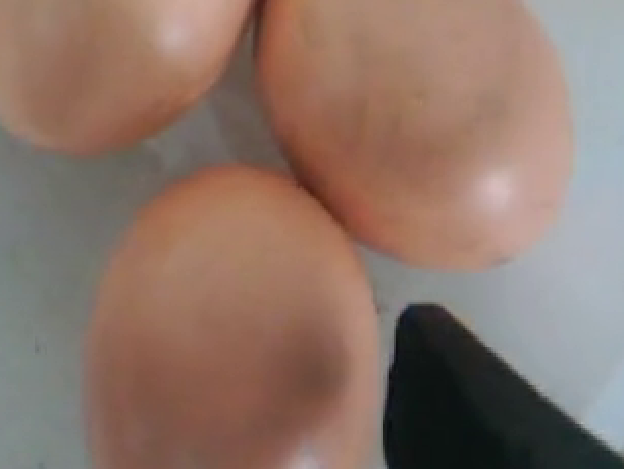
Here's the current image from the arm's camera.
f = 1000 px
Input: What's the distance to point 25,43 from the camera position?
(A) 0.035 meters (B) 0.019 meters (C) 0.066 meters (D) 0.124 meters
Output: (D)
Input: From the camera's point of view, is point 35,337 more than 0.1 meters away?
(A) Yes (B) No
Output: (A)
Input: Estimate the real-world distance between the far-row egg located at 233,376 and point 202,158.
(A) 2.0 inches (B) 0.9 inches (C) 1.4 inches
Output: (A)
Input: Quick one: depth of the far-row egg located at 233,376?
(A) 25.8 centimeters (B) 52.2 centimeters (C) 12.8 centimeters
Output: (C)
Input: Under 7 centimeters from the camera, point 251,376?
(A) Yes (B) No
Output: (B)
